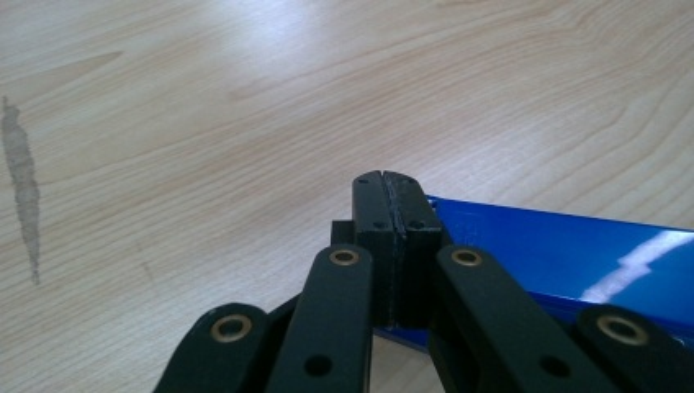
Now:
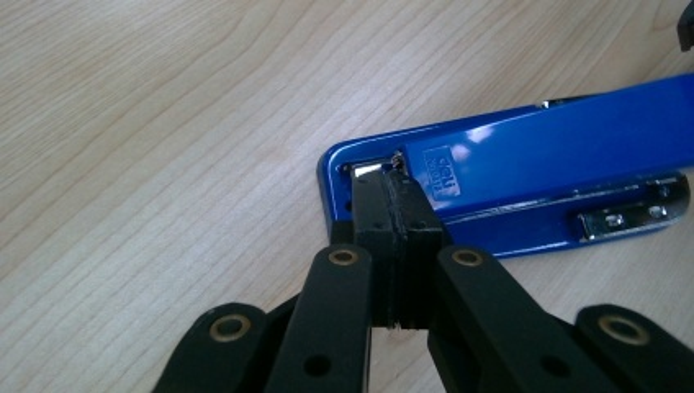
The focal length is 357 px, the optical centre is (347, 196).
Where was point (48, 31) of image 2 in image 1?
[460, 93]
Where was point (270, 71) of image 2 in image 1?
[663, 159]
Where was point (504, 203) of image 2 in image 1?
moved
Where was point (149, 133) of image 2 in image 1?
[555, 194]
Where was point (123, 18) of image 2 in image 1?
[520, 92]
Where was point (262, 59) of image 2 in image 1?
[653, 147]
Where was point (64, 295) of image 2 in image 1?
hidden
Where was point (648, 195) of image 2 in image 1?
out of view
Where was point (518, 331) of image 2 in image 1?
on the gripper
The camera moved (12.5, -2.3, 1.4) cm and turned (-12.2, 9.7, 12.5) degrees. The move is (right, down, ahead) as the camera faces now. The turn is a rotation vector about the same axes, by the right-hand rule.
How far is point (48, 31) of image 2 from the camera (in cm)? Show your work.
Same point in image 1: (460, 93)
Lens distortion: small
Without the rotation = (460, 93) rotated by (12.2, -9.7, -12.5) degrees = (369, -8)
Parallax in x = 369 - 48 = 321 px
Pixels from centre = 369 - 347 = 22 px
Depth = (focal length * move right - pixels from centre * move ahead) / parallax = (357 * 12.5 - 22 * 1.4) / 321 = (4462.5 - 30.8) / 321 = 4431.7 / 321 = 13.8 cm
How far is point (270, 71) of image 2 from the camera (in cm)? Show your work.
Same point in image 1: (663, 159)
Lens distortion: small
Without the rotation = (663, 159) rotated by (12.2, -9.7, -12.5) degrees = (562, 31)
Parallax in x = 562 - 270 = 292 px
Pixels from centre = 562 - 347 = 215 px
Depth = (focal length * move right - pixels from centre * move ahead) / parallax = (357 * 12.5 - 215 * 1.4) / 292 = (4462.5 - 301) / 292 = 4161.5 / 292 = 14.3 cm
